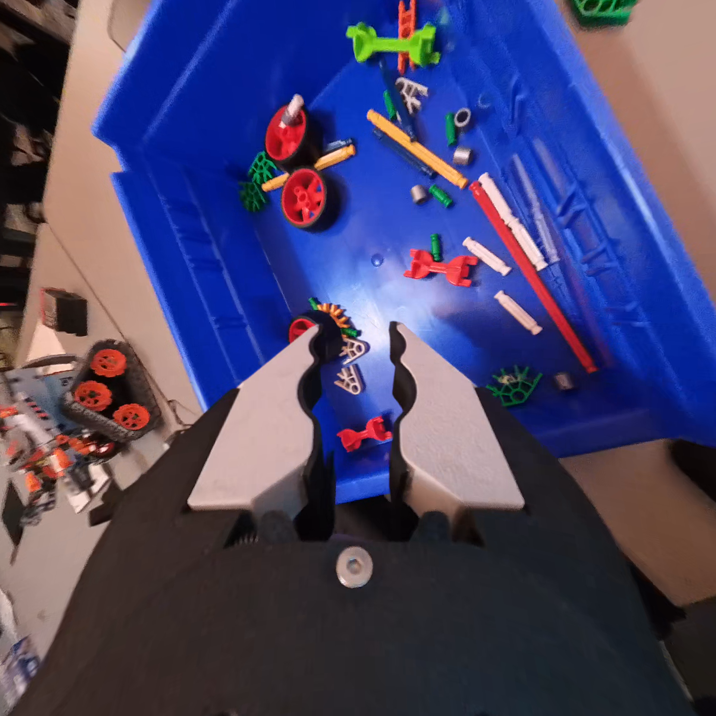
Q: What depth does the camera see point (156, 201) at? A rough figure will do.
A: 21 centimeters
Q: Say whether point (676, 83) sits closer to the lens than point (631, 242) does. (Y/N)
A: N
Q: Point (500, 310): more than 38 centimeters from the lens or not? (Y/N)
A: N
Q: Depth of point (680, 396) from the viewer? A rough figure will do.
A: 10 centimeters
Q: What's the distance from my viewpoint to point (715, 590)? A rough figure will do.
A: 16 centimeters
